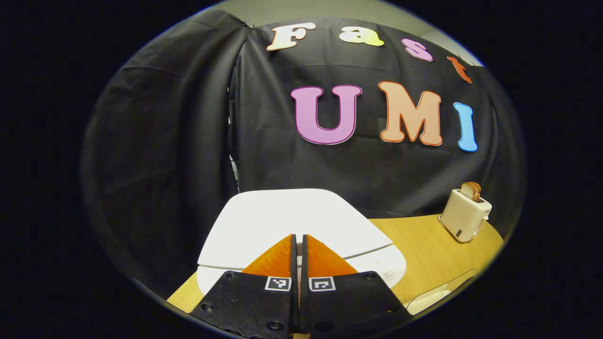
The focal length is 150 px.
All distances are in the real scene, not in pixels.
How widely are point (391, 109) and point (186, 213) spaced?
0.93 m

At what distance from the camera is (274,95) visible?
0.62 m

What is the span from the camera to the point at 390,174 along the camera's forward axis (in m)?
0.58

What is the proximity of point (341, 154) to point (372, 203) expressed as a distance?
0.984ft

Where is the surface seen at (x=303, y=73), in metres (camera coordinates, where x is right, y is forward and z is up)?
(0.012, 0.561, 0.517)

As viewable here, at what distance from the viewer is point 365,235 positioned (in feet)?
0.55

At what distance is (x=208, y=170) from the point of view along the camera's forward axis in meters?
0.54

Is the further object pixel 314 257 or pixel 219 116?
pixel 219 116

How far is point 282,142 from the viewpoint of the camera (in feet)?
2.18

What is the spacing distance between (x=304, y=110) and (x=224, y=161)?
1.433 feet

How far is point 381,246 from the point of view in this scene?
13.8 centimetres

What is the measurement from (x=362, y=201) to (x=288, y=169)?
1.276 feet

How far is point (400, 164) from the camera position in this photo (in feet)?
1.82

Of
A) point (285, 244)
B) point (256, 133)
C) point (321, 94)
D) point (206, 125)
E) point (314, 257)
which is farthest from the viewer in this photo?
point (256, 133)

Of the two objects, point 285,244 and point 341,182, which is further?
point 341,182

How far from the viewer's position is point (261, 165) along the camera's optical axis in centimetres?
68.7

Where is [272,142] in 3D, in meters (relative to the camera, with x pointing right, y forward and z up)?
(-0.132, 0.663, 0.148)

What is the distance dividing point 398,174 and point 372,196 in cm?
16.3

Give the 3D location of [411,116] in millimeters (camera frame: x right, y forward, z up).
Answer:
(472, 478, 269)

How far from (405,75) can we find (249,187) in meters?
0.98

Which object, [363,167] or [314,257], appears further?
[363,167]

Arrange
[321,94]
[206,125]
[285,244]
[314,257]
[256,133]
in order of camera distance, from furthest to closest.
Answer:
1. [256,133]
2. [321,94]
3. [206,125]
4. [285,244]
5. [314,257]

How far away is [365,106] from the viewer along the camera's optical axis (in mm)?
529
